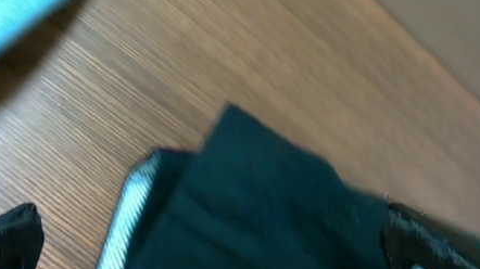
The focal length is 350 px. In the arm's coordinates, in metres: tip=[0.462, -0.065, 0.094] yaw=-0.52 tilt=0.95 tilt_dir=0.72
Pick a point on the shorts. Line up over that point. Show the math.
Shorts: at (269, 216)
Spot straight below the gripper: (131, 236)
Offset right in the image ≈ 0.086 m
Offset up in the image ≈ 0.015 m
Image right, in the arm's axes = (cos(yaw), sin(yaw)) = (cos(-0.52), sin(-0.52)) = (0.868, -0.497)
Image up, in the arm's axes = (-sin(yaw), cos(yaw)) = (0.497, 0.868)
Move = offset right · image right + offset up · image up = 0.086 · (0.868, -0.497) + 0.015 · (0.497, 0.868) = (0.082, -0.030) m
Goal = tip + move = (0.462, -0.065) + (0.082, -0.030) = (0.544, -0.095) m
Length of the move = √(0.082² + (-0.030)²) = 0.087 m
Already lined up (within 0.02 m)? 0.087 ≥ 0.02, so no
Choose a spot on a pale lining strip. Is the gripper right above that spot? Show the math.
Pale lining strip: at (123, 226)
Spot straight below the gripper: (131, 236)
Offset right in the image ≈ -0.005 m
Offset up in the image ≈ 0.005 m
Image right, in the arm's axes = (cos(yaw), sin(yaw)) = (cos(-0.52), sin(-0.52)) = (0.868, -0.497)
Image up, in the arm's axes = (-sin(yaw), cos(yaw)) = (0.497, 0.868)
Move = offset right · image right + offset up · image up = -0.005 · (0.868, -0.497) + 0.005 · (0.497, 0.868) = (-0.002, 0.007) m
Goal = tip + move = (0.462, -0.065) + (-0.002, 0.007) = (0.460, -0.058) m
Length of the move = √((-0.002)² + 0.007²) = 0.007 m
Lined up (within 0.02 m)? 0.007 < 0.02, so yes
